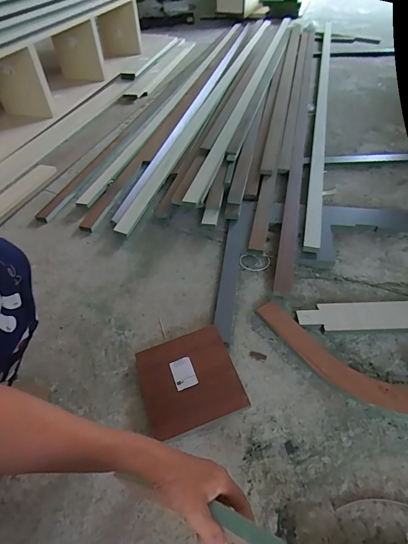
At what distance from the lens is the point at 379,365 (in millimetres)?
643

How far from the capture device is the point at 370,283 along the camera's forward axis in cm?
77.3

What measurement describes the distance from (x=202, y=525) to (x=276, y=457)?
26.0 cm

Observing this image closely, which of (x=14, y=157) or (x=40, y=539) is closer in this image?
(x=40, y=539)

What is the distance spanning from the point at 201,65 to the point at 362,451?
1.550 meters

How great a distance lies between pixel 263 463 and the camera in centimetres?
54.5

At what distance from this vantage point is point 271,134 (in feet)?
3.678

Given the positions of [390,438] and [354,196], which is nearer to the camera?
[390,438]

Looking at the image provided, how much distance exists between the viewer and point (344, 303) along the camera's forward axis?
2.364ft

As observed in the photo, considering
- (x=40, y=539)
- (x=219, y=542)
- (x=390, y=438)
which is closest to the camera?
(x=219, y=542)

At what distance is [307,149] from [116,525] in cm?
107.9

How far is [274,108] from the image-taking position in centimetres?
121.9

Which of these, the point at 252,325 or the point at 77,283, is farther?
the point at 77,283

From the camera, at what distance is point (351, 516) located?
49.2cm

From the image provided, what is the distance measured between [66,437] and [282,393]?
1.354ft

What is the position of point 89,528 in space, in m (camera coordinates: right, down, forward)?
(-0.173, 0.387, 0.502)

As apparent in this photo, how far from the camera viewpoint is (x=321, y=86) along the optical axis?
1.358 metres

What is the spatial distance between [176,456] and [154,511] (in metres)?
0.234

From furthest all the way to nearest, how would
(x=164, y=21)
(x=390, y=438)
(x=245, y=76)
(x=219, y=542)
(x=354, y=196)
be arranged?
(x=164, y=21), (x=245, y=76), (x=354, y=196), (x=390, y=438), (x=219, y=542)

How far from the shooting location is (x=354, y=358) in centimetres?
65.6

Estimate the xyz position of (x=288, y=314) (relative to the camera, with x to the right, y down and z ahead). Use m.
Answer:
(0.184, 0.093, 0.727)

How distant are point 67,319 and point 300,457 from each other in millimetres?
541

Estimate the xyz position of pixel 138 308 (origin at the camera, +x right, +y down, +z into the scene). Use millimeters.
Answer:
(-151, 84, 761)
